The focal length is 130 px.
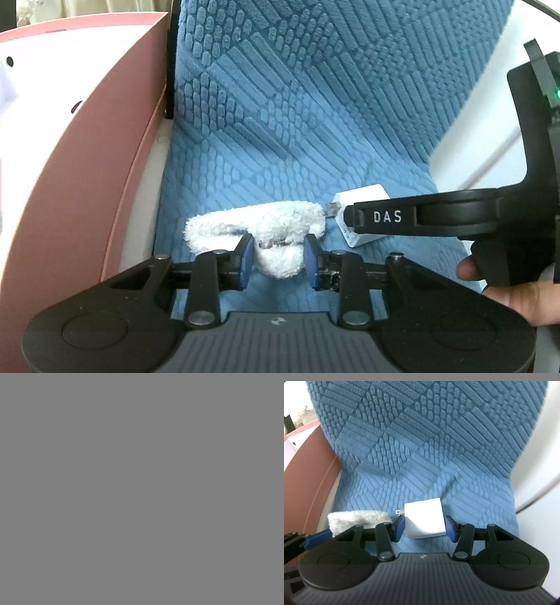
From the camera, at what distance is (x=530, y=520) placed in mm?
256

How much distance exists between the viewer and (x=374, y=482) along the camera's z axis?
8.94 inches

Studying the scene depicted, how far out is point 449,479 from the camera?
8.85 inches

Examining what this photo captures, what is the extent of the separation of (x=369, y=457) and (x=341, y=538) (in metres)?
0.19

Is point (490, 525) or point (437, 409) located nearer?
point (490, 525)

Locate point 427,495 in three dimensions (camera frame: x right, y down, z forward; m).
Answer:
(0.006, 0.014, 0.210)

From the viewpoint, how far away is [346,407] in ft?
0.50

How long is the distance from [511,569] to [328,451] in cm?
30.3

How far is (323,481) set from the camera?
0.636 ft

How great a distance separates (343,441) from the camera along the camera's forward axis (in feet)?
0.64

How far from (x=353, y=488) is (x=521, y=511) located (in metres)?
0.46

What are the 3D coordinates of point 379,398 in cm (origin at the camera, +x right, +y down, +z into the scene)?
(-6.8, -13.4, 15.0)

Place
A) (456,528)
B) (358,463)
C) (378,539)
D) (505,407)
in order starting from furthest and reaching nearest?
1. (358,463)
2. (505,407)
3. (456,528)
4. (378,539)

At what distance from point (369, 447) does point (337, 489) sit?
0.369 ft

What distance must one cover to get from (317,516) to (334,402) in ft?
0.70

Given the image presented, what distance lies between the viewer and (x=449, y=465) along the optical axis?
23.9 centimetres

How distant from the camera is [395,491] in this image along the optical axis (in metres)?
0.22

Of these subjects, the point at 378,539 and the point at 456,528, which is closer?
the point at 378,539

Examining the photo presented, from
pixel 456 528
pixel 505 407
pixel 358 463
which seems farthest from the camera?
pixel 358 463

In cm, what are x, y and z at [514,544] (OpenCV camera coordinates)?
(5.3, 3.3, 5.4)

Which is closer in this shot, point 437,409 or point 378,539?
point 378,539

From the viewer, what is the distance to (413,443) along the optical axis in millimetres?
224

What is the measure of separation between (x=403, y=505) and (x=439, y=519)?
0.277 ft
